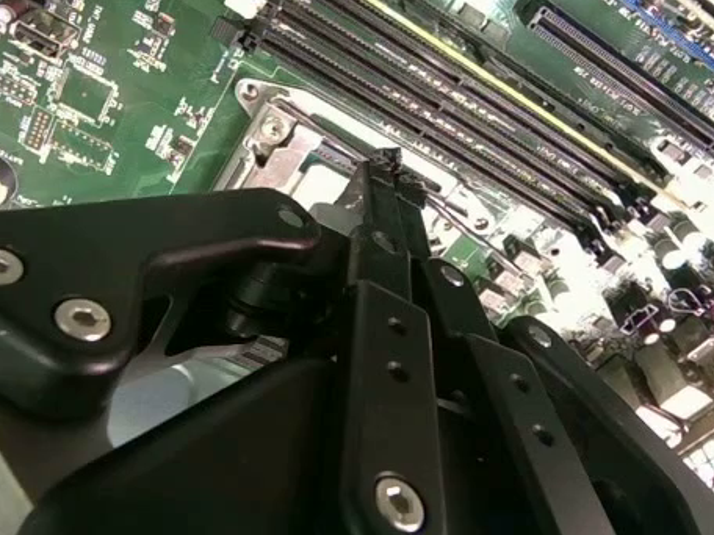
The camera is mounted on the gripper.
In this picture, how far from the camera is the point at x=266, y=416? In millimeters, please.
77 millimeters
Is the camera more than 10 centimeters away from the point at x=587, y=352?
yes
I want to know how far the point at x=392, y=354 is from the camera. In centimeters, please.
8.7 centimeters
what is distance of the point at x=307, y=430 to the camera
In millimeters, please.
78 millimeters
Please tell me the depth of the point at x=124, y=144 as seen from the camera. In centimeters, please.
20.7 centimeters
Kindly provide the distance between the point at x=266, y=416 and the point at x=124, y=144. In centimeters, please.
15.9 centimeters
